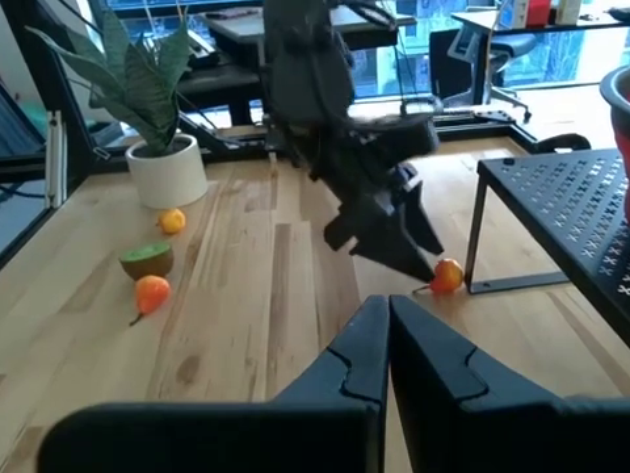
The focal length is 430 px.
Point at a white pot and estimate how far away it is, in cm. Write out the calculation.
Location: (169, 178)
Edges: (134, 180), (202, 163)
Apparent size = √((202 - 134)² + (180 - 163)²) = 70 px
Real size ≈ 9.2 cm
Depth = focal length × real size / apparent size = 430 × 9.2 / 70 = 56.5 cm
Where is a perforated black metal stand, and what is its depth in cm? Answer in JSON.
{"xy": [503, 284], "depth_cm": 42.2}
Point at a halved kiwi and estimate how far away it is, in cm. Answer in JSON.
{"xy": [150, 260], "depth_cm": 43.1}
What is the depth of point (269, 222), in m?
0.55
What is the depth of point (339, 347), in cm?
7.5
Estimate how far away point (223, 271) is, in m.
0.47
